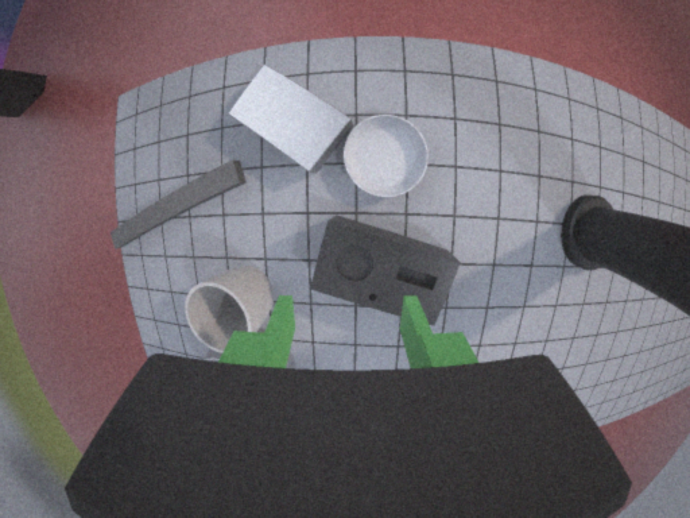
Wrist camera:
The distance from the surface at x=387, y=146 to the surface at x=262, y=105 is 12.9 cm.
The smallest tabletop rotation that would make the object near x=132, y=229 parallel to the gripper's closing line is 19°.
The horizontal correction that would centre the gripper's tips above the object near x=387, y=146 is 8.7 cm.
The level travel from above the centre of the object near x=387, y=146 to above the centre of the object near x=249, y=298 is 21.6 cm.
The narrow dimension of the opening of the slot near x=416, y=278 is 1.3 cm.
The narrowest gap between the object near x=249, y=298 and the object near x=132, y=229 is 8.3 cm.
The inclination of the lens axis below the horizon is 74°.
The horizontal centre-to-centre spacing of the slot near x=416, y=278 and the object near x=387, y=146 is 11.2 cm.
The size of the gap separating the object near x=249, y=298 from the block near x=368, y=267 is 5.5 cm.
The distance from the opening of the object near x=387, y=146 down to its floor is 1.4 cm.
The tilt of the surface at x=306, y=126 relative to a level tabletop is 0°.
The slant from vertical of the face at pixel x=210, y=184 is 90°.
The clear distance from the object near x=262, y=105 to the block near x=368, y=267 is 4.7 cm.
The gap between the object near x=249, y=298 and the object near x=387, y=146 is 14.1 cm.
